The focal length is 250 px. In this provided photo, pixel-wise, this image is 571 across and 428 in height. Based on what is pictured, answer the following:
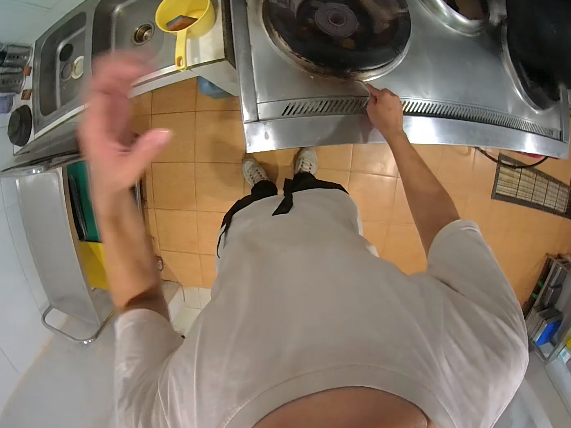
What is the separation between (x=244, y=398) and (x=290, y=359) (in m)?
0.049

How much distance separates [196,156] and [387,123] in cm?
119.1

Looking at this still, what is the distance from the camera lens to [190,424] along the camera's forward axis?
0.465ft

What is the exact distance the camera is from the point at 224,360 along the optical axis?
0.185 metres

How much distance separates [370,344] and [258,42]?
0.680 m

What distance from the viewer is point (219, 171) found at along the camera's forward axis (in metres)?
1.408

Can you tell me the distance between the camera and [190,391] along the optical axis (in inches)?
6.53

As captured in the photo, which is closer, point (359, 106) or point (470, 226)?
point (470, 226)

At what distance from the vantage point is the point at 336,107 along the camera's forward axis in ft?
1.979

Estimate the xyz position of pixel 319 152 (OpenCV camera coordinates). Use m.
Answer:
(0.186, -0.342, 1.355)

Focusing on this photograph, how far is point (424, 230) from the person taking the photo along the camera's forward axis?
0.414 meters

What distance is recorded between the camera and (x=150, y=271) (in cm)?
32.6

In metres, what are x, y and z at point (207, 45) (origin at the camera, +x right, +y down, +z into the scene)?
(-0.216, -0.482, 0.575)

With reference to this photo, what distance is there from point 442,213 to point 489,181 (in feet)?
5.110

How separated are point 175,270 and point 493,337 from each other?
71.09 inches

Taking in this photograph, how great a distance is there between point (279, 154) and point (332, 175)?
317 mm

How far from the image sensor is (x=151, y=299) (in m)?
0.336

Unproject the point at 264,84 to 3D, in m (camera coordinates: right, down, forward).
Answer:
(-0.051, -0.332, 0.583)

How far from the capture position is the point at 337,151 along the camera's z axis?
1.387m
